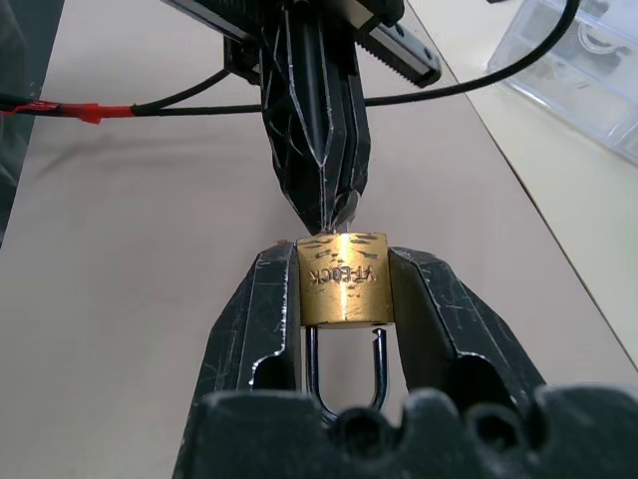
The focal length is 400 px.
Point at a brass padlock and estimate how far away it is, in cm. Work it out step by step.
Position in the image: (344, 269)
Edge pixels: (342, 233), (347, 326)
Span in the image = sqrt((347 - 342)**2 + (326 - 233)**2) = 93 px
True span ~ 2.4 cm
Distance = focal length * true span / span in the image = 400 * 2.4 / 93 = 10.3 cm
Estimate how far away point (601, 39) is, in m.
0.364
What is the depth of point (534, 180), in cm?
35.0
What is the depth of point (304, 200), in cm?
11.7
